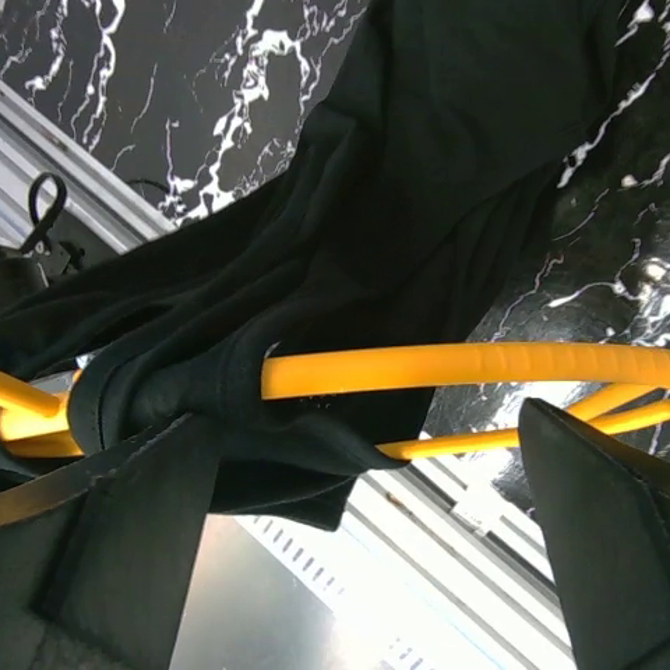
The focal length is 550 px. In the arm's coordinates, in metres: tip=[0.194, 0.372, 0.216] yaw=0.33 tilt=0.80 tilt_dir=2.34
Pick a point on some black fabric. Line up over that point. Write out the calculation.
Black fabric: pixel (387, 236)
Where the gripper would land: (507, 321)
Offset right in the picture ≈ -0.055 m
Offset up in the picture ≈ 0.050 m
Picture right, in the arm's axes = (cos(yaw), sin(yaw)) = (cos(0.33), sin(0.33)) = (0.946, 0.324)
Picture up, in the arm's axes = (-sin(yaw), cos(yaw)) = (-0.324, 0.946)
Move = offset right × picture right + offset up × picture up = -0.055 × (0.946, 0.324) + 0.050 × (-0.324, 0.946) = (-0.068, 0.029) m
New position = tip + move = (0.194, 0.372) + (-0.068, 0.029) = (0.126, 0.401) m
Length of the move = √((-0.068)² + 0.029²) = 0.074 m
Lined up before moving (within 0.02 m)? 0.074 ≥ 0.02, so no
